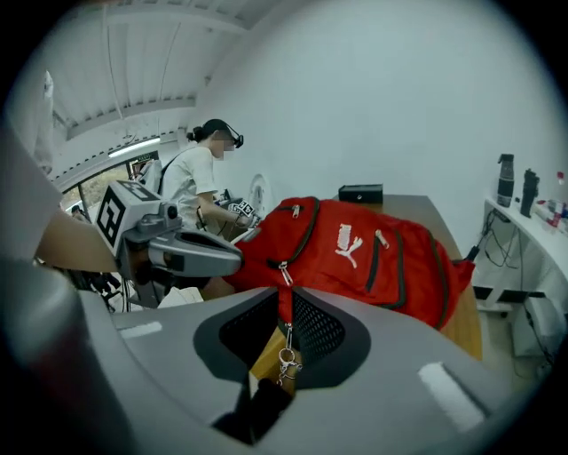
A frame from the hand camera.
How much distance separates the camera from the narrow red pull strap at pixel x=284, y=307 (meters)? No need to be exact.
0.21 meters
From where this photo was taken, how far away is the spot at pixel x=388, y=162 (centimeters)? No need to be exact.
63 centimeters
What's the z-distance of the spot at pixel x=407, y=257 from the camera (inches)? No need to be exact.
9 inches
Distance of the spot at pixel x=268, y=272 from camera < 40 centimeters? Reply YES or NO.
YES
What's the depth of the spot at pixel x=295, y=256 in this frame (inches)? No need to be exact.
10 inches
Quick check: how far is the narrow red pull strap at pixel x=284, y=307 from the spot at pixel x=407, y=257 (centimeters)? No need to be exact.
28 centimeters
